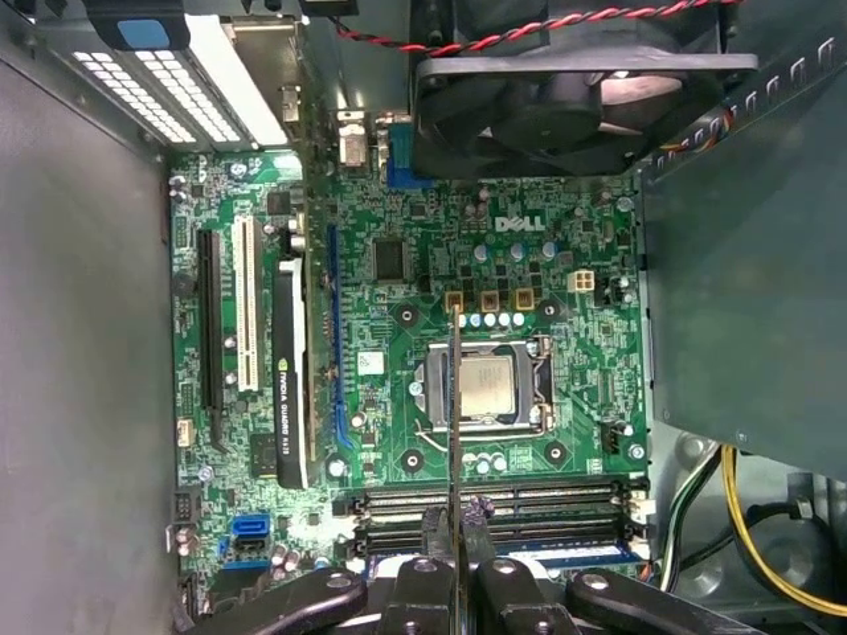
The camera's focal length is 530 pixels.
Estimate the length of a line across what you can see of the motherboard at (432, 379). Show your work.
True span ~ 24.4 cm
Endpoints: (175, 384), (643, 375)
Span in pixels = sqrt((643 - 175)**2 + (384 - 375)**2) = 468 px
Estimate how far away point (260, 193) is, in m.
0.272
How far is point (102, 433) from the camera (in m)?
0.208
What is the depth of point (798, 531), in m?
0.290
